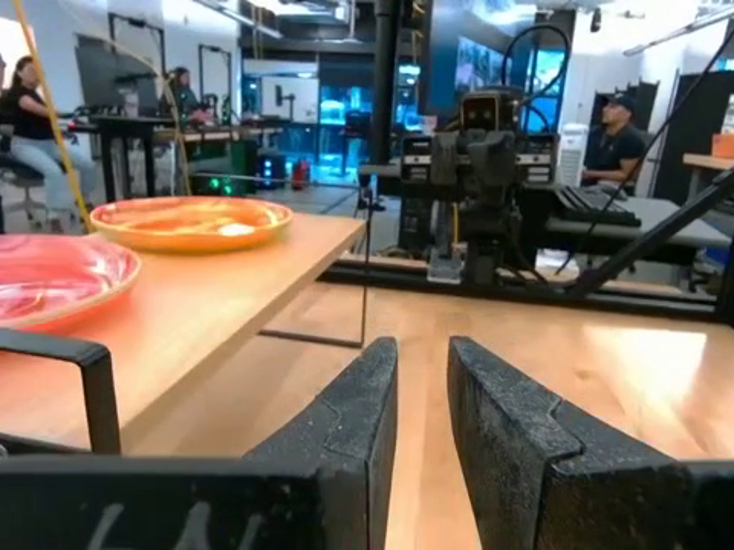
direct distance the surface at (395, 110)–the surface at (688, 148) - 2981 millimeters
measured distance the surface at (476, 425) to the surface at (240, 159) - 5461 millimeters
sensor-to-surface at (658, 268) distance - 990 millimeters
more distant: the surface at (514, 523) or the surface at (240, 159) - the surface at (240, 159)
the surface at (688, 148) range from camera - 3225 millimeters
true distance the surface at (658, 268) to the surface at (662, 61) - 4976 millimeters
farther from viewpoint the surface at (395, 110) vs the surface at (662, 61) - the surface at (662, 61)
